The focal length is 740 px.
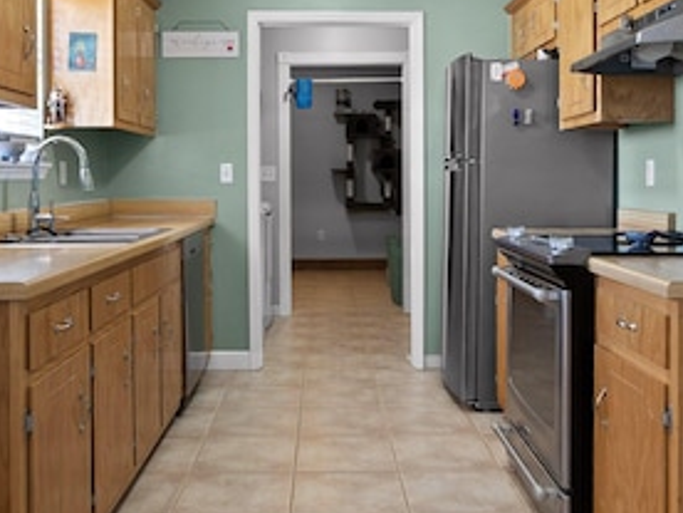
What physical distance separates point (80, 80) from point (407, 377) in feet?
7.58

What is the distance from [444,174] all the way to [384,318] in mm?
2033

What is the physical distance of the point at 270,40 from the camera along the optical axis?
5.54m

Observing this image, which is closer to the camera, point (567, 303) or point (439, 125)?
point (567, 303)

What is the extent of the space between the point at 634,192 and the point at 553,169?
0.38 meters

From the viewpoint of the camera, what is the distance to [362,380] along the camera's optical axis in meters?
4.14

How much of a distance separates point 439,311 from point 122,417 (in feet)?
7.53

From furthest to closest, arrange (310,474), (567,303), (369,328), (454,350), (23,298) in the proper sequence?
(369,328)
(454,350)
(310,474)
(567,303)
(23,298)

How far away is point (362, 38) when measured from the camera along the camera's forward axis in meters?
5.66

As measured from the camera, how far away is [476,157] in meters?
3.52

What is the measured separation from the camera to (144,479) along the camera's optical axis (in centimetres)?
282

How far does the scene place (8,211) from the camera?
116 inches

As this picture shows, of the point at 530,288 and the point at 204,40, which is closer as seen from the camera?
the point at 530,288

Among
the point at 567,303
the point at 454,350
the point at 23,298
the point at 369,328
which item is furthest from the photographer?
the point at 369,328

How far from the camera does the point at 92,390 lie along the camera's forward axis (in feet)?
7.13

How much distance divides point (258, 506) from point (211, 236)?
74.8 inches

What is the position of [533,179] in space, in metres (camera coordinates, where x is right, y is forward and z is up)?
(0.91, 3.52, 0.37)

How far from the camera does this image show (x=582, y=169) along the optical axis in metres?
3.53

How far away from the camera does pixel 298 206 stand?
29.4 feet

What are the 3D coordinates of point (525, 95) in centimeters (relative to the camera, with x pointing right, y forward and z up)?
(87, 345, 77)

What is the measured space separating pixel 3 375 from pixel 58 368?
0.26 m

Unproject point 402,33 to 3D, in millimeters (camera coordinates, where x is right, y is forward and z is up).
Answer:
(485, 5796, 1792)

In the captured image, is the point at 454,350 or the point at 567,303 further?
the point at 454,350
